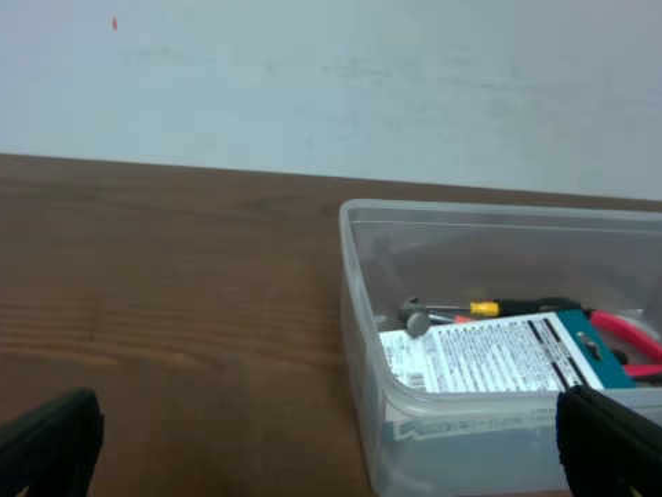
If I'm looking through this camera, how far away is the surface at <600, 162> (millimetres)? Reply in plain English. The surface at <600, 162> has a depth from the camera of 622 millimetres.
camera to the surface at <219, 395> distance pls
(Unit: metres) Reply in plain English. From the viewpoint of this photo, the surface at <219, 395> is 0.296 metres away.
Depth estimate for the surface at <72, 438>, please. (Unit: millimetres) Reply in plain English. From the viewpoint of this photo, the surface at <72, 438> is 84 millimetres away.
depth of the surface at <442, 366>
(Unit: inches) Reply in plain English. The z-distance from the camera to the surface at <442, 366> is 11.3 inches.
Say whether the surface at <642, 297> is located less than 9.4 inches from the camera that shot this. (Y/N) N
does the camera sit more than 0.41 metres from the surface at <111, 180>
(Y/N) Y
